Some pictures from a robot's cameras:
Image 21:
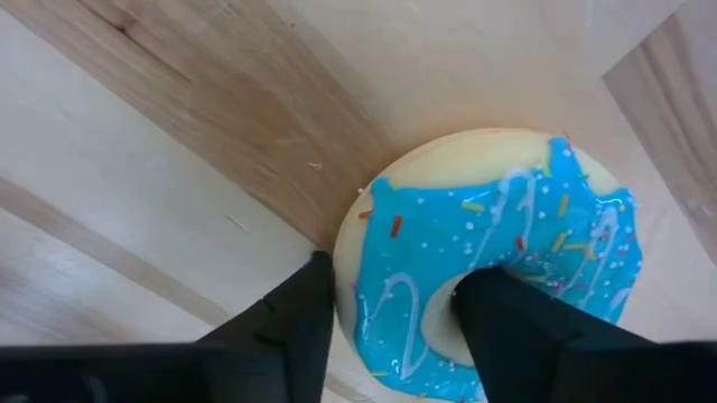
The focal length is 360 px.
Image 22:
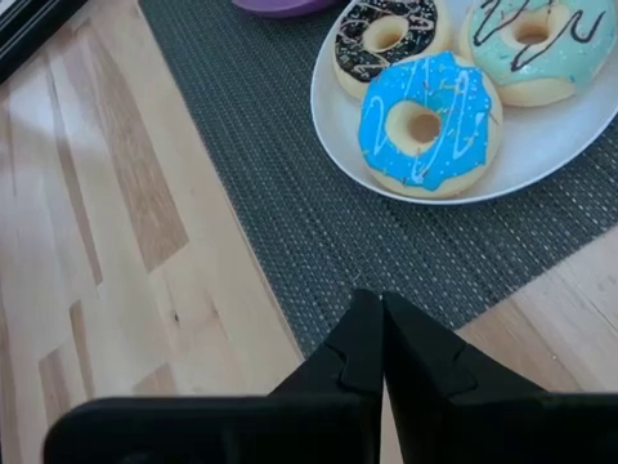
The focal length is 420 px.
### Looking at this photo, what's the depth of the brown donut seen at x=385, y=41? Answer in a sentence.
The depth of the brown donut seen at x=385, y=41 is 27.0 cm.

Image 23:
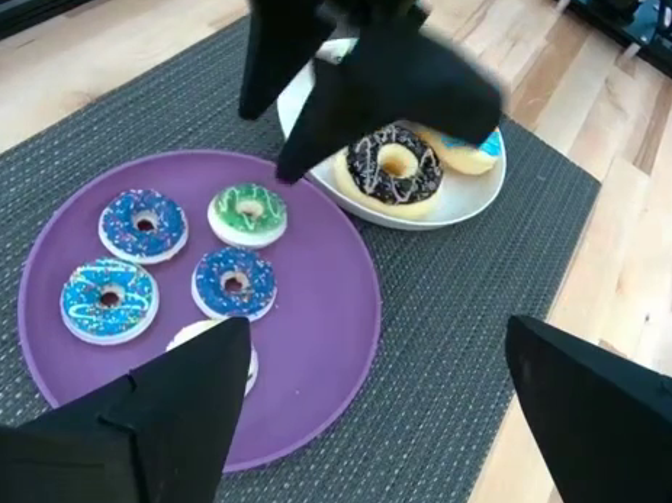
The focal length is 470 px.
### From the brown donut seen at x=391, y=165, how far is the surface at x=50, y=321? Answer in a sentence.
The 3D distance between the brown donut seen at x=391, y=165 and the surface at x=50, y=321 comes to 23.5 cm.

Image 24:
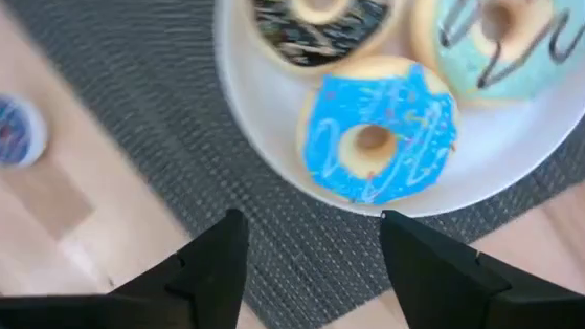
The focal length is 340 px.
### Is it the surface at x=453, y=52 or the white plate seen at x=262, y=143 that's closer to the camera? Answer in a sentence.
Depth-wise, of the surface at x=453, y=52 and the white plate seen at x=262, y=143, the nearer is the surface at x=453, y=52.

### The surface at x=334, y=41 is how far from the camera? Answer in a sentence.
From the viewpoint of this photo, the surface at x=334, y=41 is 16.4 cm away.

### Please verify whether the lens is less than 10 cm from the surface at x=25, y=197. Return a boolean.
false

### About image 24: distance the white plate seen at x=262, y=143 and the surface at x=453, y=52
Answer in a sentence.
The straight-line distance between the white plate seen at x=262, y=143 and the surface at x=453, y=52 is 10.7 cm.

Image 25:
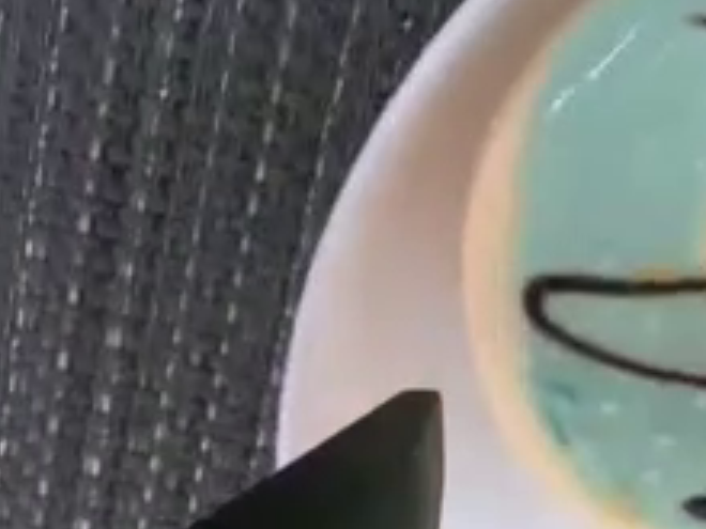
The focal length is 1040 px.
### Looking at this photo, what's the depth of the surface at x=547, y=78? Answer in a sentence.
The surface at x=547, y=78 has a depth from the camera of 10.7 cm.

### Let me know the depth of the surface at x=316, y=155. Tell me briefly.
The depth of the surface at x=316, y=155 is 14.0 cm.

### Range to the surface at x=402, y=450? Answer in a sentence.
The camera is separated from the surface at x=402, y=450 by 9.0 cm.

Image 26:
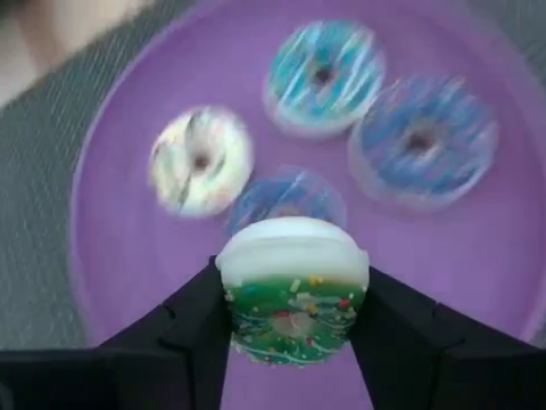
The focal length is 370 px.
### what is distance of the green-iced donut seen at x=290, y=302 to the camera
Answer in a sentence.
Along the camera's viewing axis, the green-iced donut seen at x=290, y=302 is 8.2 cm out.

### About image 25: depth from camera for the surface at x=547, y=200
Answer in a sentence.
The camera sees the surface at x=547, y=200 at a depth of 10.7 cm.

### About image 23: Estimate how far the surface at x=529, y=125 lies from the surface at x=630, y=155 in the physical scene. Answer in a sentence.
The surface at x=630, y=155 and the surface at x=529, y=125 sit about 12.6 cm from each other.

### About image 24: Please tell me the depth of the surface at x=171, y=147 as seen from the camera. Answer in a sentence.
From where the picture was taken, the surface at x=171, y=147 is about 22.0 cm away.

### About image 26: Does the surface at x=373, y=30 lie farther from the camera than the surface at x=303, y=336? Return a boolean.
true

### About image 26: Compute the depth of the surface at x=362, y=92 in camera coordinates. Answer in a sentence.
The surface at x=362, y=92 appears at a camera distance of 14.7 cm.

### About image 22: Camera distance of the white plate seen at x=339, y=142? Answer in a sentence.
Looking through the camera, the white plate seen at x=339, y=142 is about 28.3 cm away.

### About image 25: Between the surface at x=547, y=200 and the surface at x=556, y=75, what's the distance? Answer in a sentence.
In the real scene, the surface at x=547, y=200 and the surface at x=556, y=75 are separated by 1.3 cm, point to point.

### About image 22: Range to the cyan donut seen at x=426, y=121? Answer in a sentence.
The z-distance from the camera to the cyan donut seen at x=426, y=121 is 23.5 cm.

